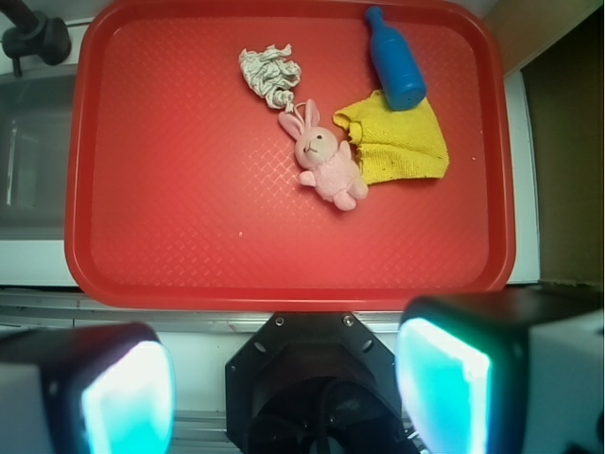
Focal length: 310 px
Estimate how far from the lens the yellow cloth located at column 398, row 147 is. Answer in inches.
The camera is 10.6 in from the yellow cloth located at column 398, row 147.
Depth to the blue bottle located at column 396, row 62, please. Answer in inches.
It's about 10.3 in away.
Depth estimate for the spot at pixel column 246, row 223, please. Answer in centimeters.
It's 28.3 cm away.
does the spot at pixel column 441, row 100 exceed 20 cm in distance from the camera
yes
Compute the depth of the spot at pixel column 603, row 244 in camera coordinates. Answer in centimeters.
22.9 cm.
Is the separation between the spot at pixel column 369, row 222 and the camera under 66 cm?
yes
